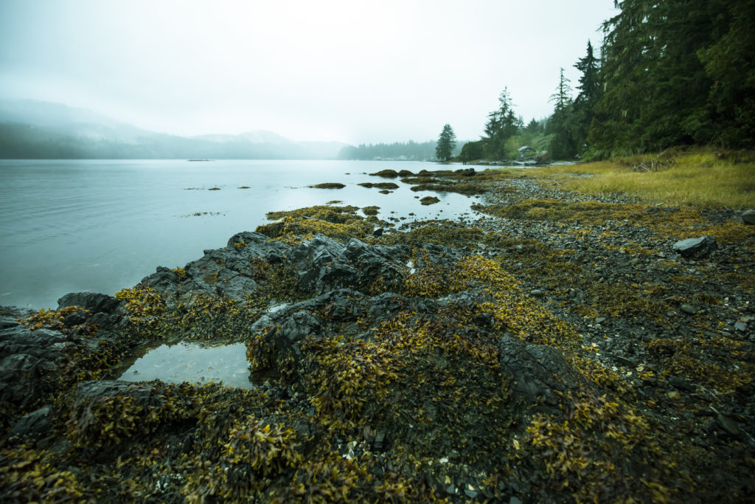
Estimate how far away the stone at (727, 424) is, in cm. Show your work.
Edges: (717, 418), (739, 431)
Real size: about 30.0 cm
Size in the image = sqrt((739 - 717)^2 + (431 - 418)^2) = 26 px
Focal length: about 280 px
Depth = focal length * real size / size in the image = 280 * 30.0 / 26 = 323.1 cm
